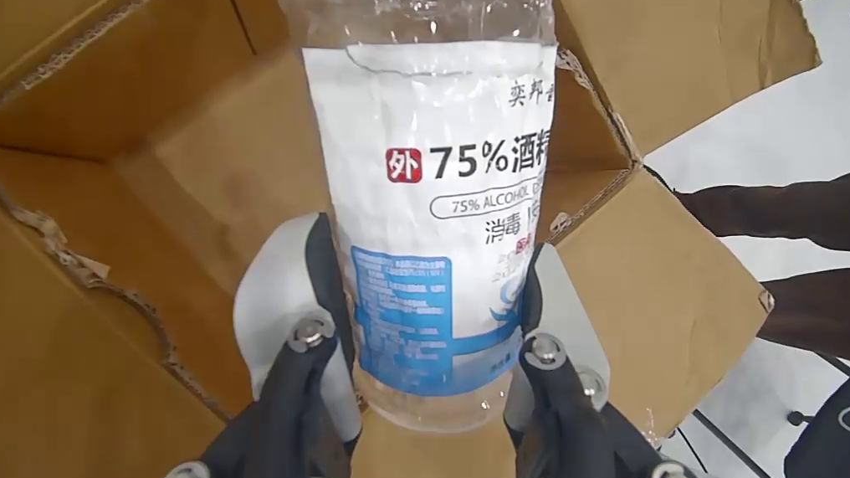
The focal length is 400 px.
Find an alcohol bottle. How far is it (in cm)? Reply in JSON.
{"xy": [421, 58], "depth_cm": 7.6}
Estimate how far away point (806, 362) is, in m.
1.531
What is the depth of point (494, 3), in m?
0.077
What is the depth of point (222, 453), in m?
0.074
